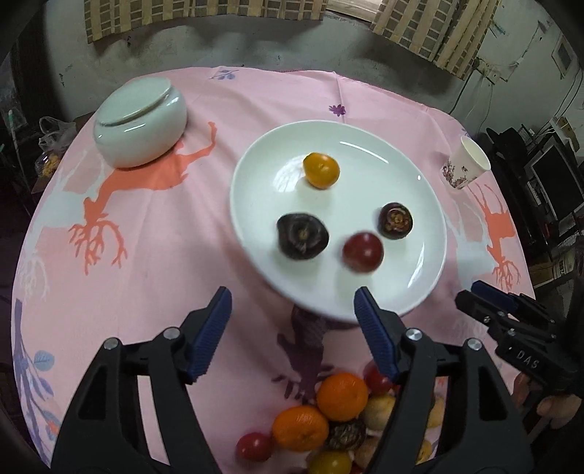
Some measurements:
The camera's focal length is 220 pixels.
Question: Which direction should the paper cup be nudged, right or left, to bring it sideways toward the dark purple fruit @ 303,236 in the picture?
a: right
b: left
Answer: b

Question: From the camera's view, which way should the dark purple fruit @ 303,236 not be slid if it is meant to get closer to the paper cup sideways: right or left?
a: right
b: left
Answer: b

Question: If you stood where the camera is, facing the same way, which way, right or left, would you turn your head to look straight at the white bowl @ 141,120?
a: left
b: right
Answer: a

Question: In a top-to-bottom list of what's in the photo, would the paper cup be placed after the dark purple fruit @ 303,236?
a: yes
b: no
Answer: b

